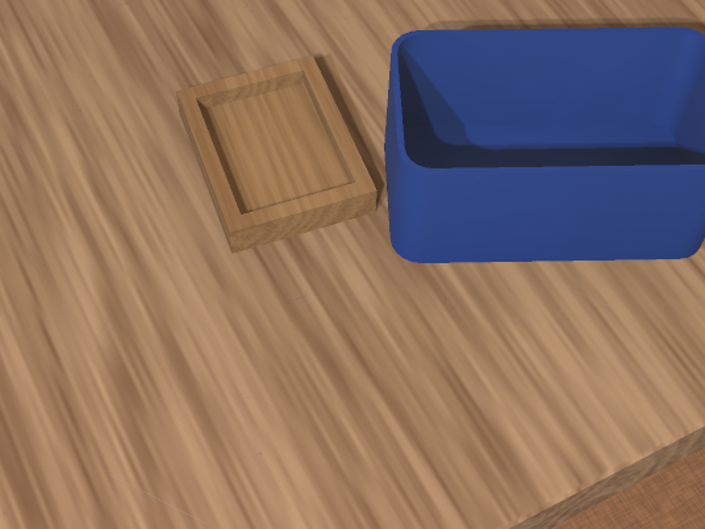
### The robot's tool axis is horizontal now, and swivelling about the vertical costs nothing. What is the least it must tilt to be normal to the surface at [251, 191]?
90°

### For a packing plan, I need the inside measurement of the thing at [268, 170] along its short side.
4.7 cm

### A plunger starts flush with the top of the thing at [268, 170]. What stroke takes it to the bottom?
0.8 cm

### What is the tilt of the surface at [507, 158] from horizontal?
0°

